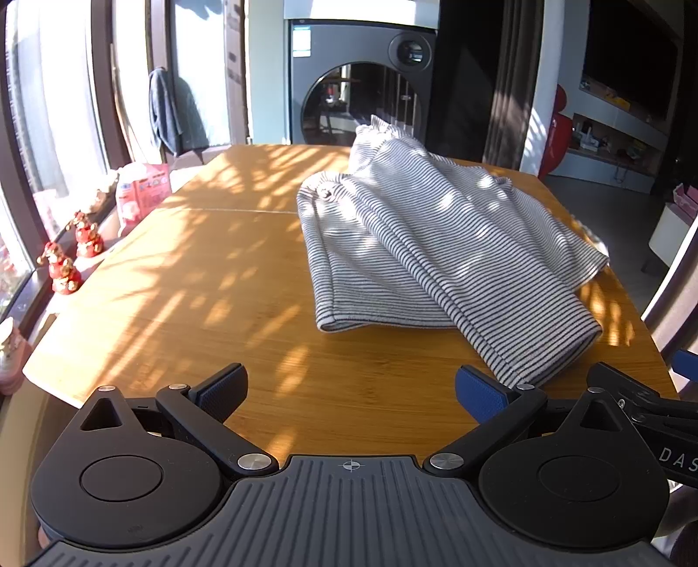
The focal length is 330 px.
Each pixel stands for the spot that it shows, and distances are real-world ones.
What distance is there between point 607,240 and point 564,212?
1.527 m

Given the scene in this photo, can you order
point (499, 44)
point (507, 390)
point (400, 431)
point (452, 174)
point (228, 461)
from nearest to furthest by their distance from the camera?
point (228, 461)
point (507, 390)
point (400, 431)
point (452, 174)
point (499, 44)

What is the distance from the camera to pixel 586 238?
0.375 m

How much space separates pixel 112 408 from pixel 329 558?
76mm

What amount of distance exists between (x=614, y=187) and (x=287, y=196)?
328.0 cm

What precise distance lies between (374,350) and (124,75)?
1.546 meters

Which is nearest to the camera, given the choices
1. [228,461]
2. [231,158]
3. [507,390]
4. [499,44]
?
[228,461]

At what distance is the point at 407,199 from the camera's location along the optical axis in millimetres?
339

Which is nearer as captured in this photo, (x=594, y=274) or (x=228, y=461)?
(x=228, y=461)

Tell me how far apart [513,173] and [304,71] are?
0.979 m

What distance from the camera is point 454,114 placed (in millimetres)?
1317

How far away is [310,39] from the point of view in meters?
0.994

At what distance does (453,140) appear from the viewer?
1410mm

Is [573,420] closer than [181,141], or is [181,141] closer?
[573,420]

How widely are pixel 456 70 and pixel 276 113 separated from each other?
2.699 ft

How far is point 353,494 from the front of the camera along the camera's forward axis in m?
0.052

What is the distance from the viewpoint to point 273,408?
18.5 cm

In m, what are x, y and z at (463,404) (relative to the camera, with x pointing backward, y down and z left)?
(-0.130, 0.051, -0.049)

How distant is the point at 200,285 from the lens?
263mm

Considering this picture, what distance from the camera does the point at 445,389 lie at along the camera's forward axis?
0.200 m

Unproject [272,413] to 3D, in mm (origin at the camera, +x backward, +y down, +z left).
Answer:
(-182, 75, 47)

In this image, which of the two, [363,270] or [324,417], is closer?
[324,417]

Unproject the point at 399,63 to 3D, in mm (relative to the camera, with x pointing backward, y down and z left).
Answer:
(-1111, -926, -206)
